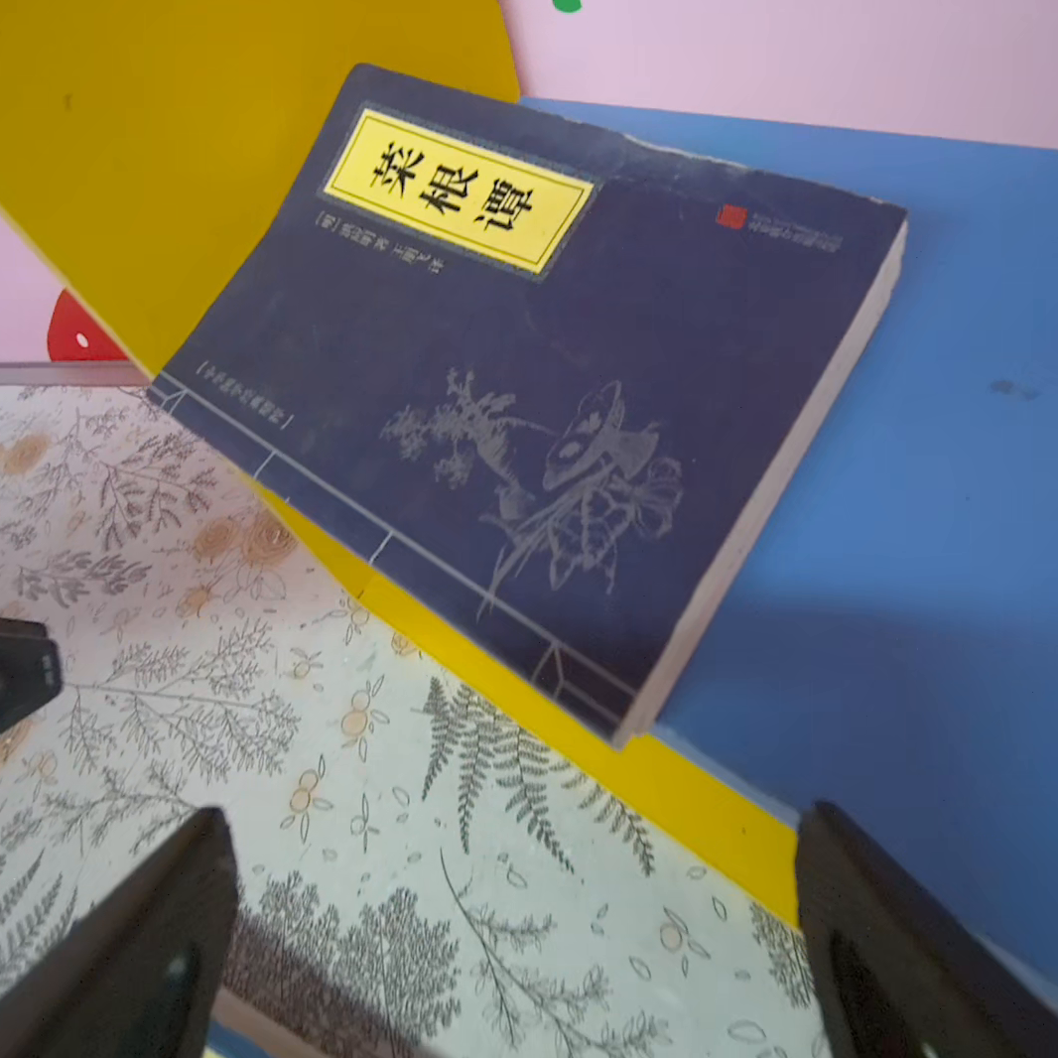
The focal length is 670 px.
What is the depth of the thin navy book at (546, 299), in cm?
16.7
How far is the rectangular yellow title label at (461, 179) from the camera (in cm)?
19.8
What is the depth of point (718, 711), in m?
0.13
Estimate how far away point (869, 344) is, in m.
0.18
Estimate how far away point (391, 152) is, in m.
0.21
